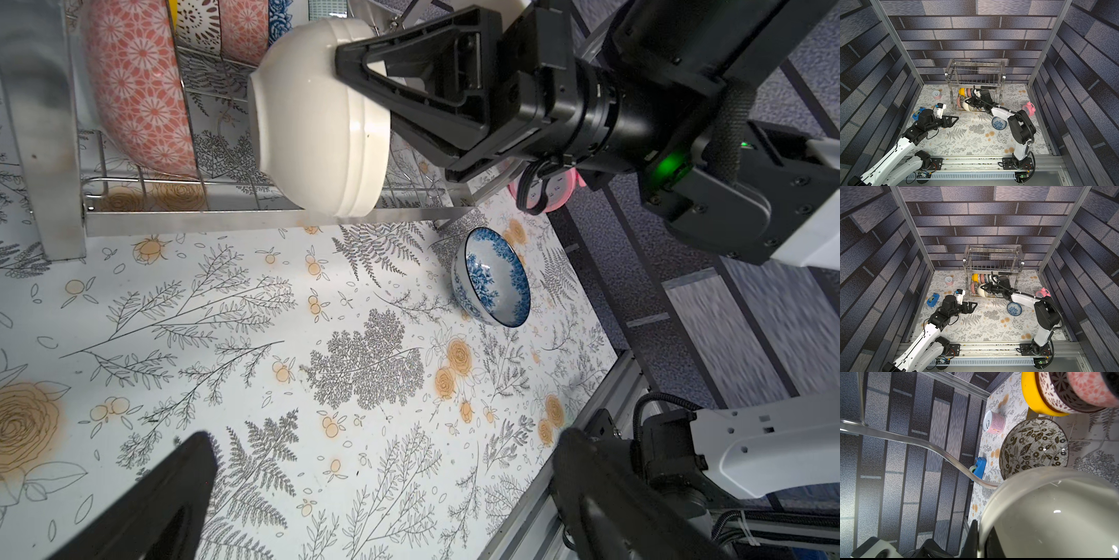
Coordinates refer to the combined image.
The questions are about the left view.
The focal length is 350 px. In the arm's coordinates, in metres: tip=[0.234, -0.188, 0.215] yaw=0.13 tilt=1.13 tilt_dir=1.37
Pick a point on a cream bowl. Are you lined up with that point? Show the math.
Cream bowl: at (320, 121)
Where the gripper would land if lowered straight down: (210, 466)
Error right in the image ≈ -0.019 m (as if seen from straight overhead; perspective puts the point's pixel right of the landing spot)
Error up in the image ≈ 0.136 m
Image right, in the arm's axes = (cos(yaw), sin(yaw)) = (cos(0.13), sin(0.13)) = (0.992, 0.130)
Image up, in the arm's axes = (-sin(yaw), cos(yaw)) = (-0.130, 0.992)
Move = error right × image right + error up × image up = -0.019 × (0.992, 0.130) + 0.136 × (-0.130, 0.992) = (-0.037, 0.132) m
New position = tip + move = (0.234, -0.188) + (-0.037, 0.132) = (0.197, -0.056) m
Distance to move = √((-0.037)² + 0.132²) = 0.137 m
Lined up (within 0.02 m)? 0.137 ≥ 0.02, so no
